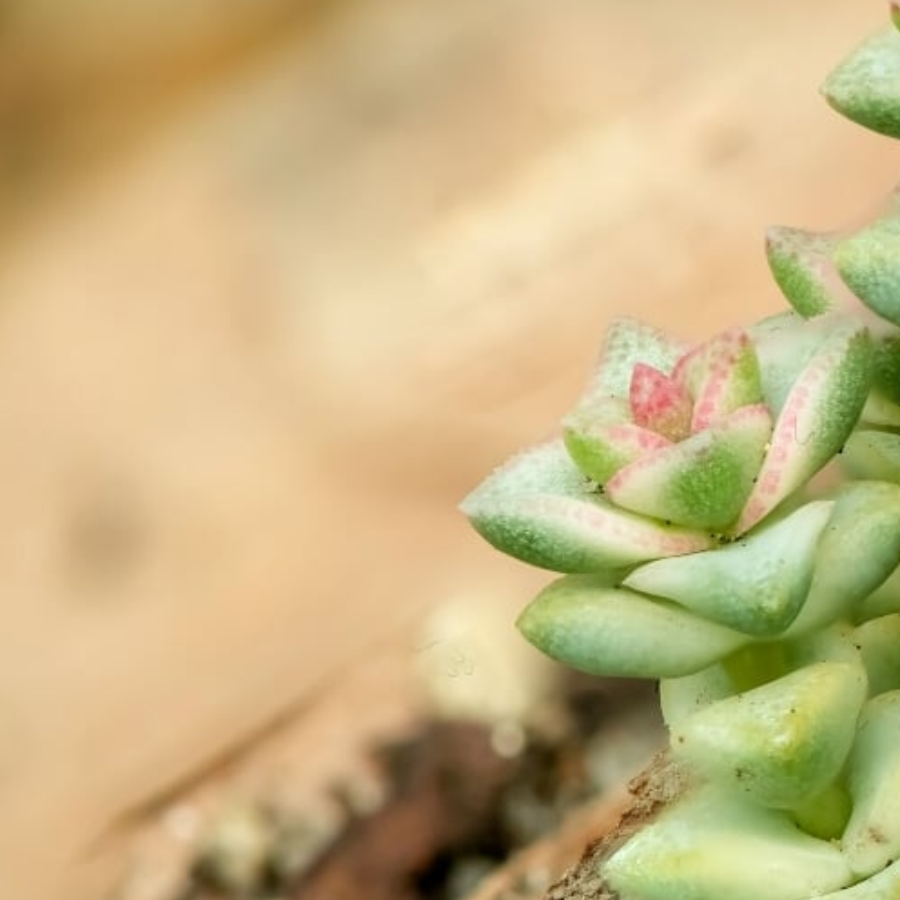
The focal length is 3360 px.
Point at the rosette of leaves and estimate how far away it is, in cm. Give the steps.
Position in the image: (699, 501)
Edges: (525, 616), (864, 401)
Size in pixels = sqrt((864 - 525)^2 + (616 - 401)^2) = 401 px
Physical size: about 1.5 cm
Distance from the camera = focal length * physical size / size in pixels = 3360 * 1.5 / 401 = 12.6 cm
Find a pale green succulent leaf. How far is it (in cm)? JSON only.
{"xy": [568, 519], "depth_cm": 12.2}
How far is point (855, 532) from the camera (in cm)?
12.5
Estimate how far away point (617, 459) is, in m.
0.12
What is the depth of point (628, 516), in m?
0.12
